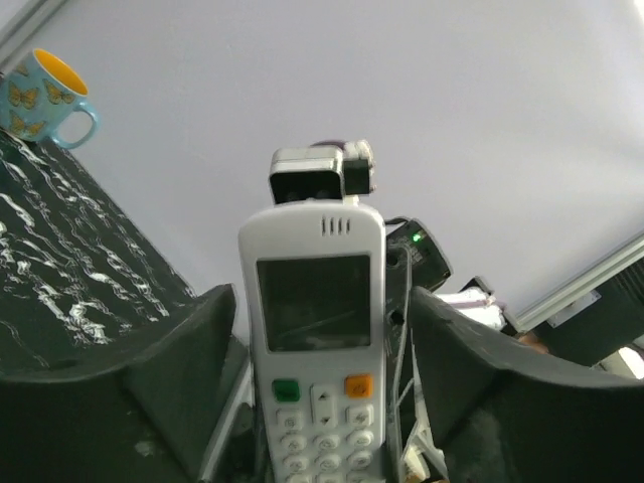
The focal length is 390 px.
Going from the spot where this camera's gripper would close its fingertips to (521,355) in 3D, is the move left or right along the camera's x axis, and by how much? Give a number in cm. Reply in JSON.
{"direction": "right", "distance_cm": 4.4}

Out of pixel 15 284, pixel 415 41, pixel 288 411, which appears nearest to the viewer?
pixel 288 411

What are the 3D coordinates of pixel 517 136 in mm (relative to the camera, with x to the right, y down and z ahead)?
(369, -207, 739)

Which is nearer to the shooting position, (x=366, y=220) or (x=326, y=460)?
(x=366, y=220)

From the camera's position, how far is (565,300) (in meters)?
0.791

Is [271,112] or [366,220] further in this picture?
[271,112]

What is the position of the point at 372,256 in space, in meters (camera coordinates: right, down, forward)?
(0.016, 0.003, 0.125)

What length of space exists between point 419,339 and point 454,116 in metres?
0.699

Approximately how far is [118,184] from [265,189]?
0.279 metres

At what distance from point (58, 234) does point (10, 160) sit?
13.2 cm

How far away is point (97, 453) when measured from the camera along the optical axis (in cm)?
6.1

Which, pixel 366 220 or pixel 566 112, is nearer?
pixel 366 220

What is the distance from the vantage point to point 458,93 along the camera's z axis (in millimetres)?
722

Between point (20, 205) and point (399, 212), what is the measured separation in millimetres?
606

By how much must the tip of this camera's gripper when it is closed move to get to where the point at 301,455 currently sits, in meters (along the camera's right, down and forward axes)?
(-0.007, 0.062, 0.002)

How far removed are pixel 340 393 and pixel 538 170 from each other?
0.762 meters

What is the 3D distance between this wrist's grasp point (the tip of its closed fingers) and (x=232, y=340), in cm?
65.8

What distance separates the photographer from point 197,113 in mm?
732

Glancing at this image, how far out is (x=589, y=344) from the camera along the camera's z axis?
0.857m

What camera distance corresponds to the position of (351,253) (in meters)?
0.124

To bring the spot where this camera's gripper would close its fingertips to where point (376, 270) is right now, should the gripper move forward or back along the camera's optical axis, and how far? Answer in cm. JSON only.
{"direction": "back", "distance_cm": 2.2}

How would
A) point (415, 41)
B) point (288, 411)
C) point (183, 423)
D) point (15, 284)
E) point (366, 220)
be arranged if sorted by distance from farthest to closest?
point (415, 41) → point (15, 284) → point (288, 411) → point (366, 220) → point (183, 423)

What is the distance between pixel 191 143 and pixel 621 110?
811 millimetres

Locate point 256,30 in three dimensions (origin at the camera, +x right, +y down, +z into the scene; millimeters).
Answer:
(-122, -388, 704)

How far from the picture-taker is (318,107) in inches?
28.72

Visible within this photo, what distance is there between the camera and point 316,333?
0.439ft

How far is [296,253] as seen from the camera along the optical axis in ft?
0.405
